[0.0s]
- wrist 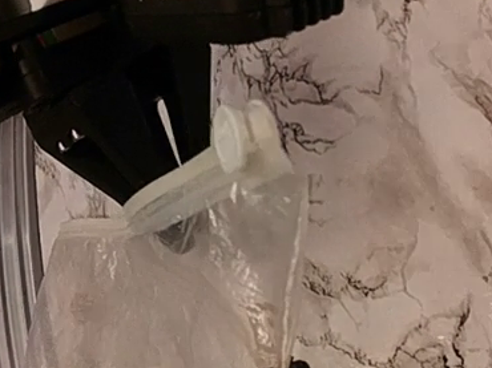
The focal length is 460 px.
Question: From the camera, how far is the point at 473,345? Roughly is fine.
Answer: The camera is 17 cm from the point at 473,345.

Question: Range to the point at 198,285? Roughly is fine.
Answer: 23 cm, roughly.

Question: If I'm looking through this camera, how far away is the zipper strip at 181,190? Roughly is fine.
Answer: I'd say 16 cm.

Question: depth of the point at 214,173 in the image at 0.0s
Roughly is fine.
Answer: I'd estimate 15 cm.

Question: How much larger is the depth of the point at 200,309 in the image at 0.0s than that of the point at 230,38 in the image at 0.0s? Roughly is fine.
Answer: Close to 14 cm.

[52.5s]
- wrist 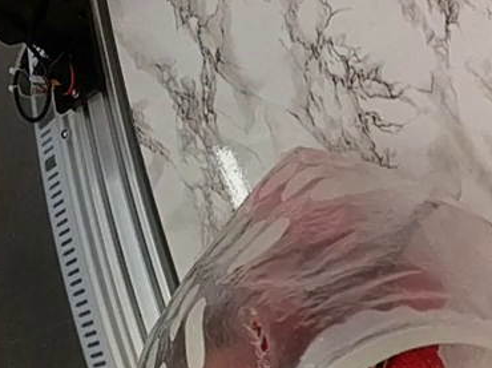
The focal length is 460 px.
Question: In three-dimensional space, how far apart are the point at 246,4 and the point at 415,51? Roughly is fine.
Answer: roughly 17 cm

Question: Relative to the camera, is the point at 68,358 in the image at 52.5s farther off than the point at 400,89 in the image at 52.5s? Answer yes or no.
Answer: yes

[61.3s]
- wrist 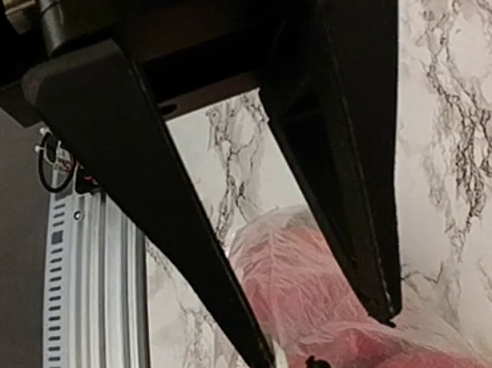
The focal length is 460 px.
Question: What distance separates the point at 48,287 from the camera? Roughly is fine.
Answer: The point at 48,287 sits about 47 cm away.

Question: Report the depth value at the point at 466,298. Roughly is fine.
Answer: Close to 31 cm.

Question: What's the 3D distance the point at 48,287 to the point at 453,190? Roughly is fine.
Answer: Somewhere around 42 cm.

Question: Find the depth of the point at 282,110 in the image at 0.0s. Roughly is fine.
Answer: It's roughly 25 cm from the lens.

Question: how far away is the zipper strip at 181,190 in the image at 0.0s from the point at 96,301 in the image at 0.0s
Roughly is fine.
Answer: 14 cm

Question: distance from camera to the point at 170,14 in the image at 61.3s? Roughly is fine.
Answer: 8 cm, roughly.

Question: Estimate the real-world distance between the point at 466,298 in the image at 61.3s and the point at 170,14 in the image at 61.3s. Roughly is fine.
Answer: Approximately 32 cm.

